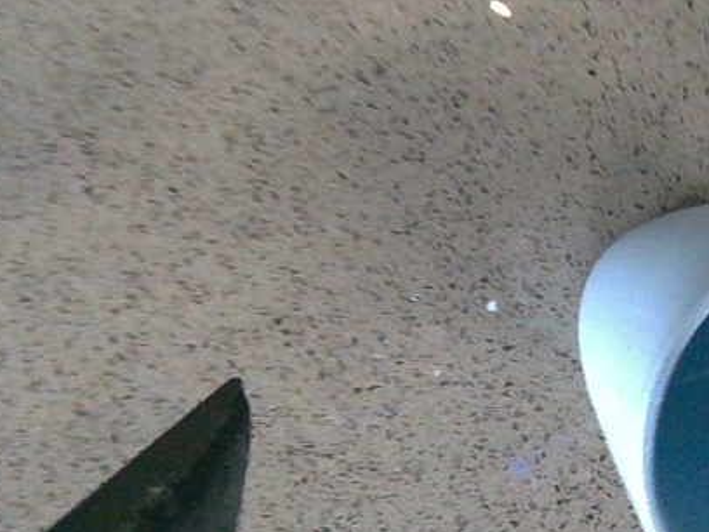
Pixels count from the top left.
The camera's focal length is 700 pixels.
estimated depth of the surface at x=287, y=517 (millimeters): 220
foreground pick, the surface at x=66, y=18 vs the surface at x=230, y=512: surface at x=230, y=512
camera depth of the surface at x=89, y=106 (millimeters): 216
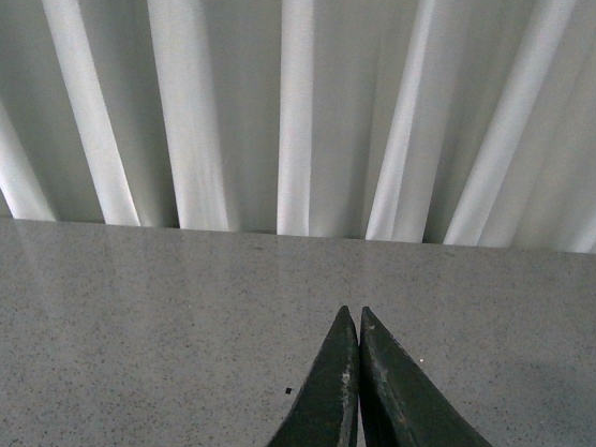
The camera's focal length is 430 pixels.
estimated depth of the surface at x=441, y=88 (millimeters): 502
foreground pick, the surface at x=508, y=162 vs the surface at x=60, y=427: surface at x=60, y=427
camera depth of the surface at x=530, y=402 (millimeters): 400
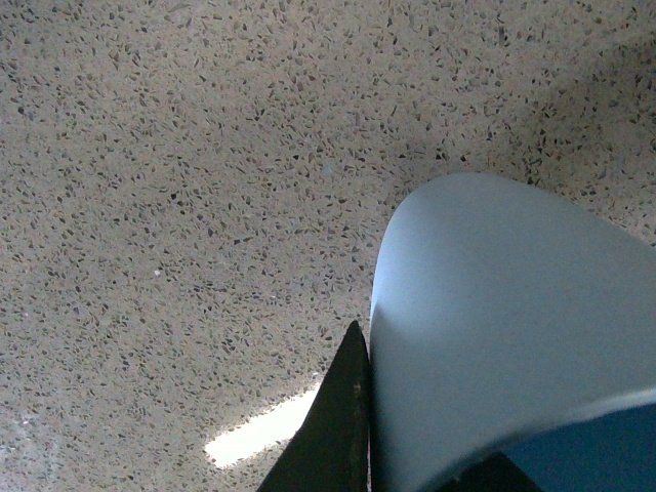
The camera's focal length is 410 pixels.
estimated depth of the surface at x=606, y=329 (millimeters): 55
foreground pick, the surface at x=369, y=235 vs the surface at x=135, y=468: surface at x=369, y=235
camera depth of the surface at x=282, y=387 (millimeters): 188
